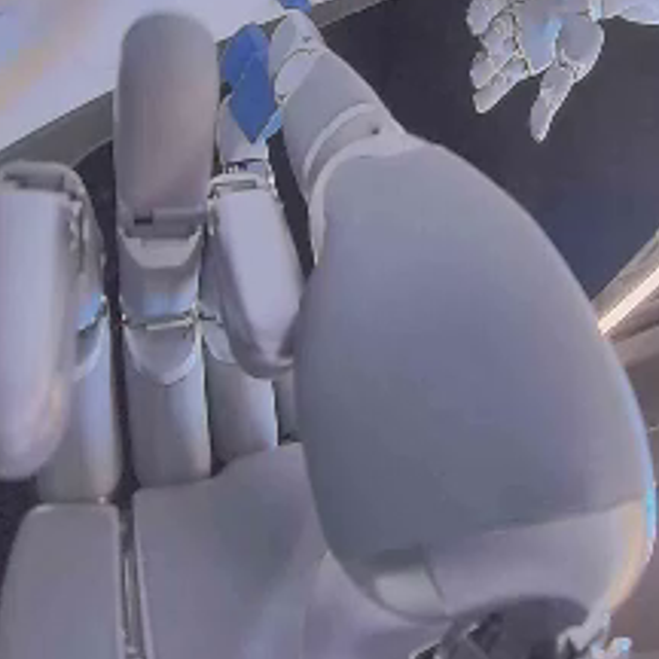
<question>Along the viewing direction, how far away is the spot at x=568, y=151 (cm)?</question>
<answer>116.4 centimeters</answer>
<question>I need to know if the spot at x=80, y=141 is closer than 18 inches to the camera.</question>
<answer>Yes</answer>
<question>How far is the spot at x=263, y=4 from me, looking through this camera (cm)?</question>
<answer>24.1 centimeters</answer>
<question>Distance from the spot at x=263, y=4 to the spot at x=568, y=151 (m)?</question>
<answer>1.281 meters</answer>
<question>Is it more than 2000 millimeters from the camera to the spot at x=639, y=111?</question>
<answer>No</answer>
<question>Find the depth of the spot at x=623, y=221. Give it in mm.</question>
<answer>1235 millimeters</answer>
